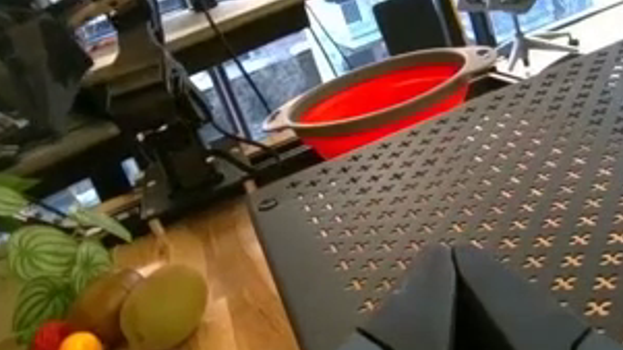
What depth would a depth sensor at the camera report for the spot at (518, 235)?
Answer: 21 centimeters
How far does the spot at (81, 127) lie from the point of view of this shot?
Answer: 122 centimeters
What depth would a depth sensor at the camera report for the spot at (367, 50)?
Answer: 373 centimeters
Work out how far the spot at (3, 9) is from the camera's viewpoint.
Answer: 47 centimeters
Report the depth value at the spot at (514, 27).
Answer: 356 centimeters
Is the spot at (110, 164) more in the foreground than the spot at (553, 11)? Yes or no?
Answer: yes
